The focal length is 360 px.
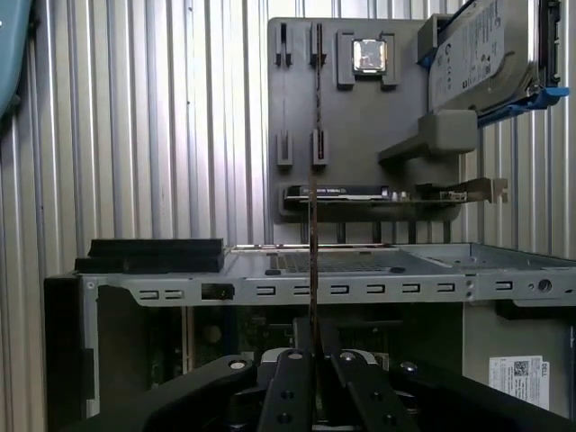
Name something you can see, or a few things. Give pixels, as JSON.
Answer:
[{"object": "ram", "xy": [315, 180]}]

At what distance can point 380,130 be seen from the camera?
1.233 ft

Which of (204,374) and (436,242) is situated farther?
(436,242)

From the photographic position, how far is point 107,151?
1.207 feet

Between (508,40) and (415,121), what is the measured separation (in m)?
0.13

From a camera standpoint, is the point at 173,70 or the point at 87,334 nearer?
the point at 87,334

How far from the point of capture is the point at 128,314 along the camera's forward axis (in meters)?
0.32

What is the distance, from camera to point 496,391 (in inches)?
3.66

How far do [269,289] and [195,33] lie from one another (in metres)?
0.30

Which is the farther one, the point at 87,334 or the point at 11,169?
the point at 11,169

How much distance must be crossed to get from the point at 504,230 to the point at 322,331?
1.119 feet

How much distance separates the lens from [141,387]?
13.53 inches

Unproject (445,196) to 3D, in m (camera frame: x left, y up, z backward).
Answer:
(-0.141, 0.021, -0.318)

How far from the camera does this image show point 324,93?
37.2 cm

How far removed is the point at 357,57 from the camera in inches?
14.20

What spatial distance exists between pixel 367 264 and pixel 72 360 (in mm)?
199

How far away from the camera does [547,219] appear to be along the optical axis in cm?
39.9

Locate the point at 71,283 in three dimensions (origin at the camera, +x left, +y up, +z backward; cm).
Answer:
(12.7, -3.7, -20.5)
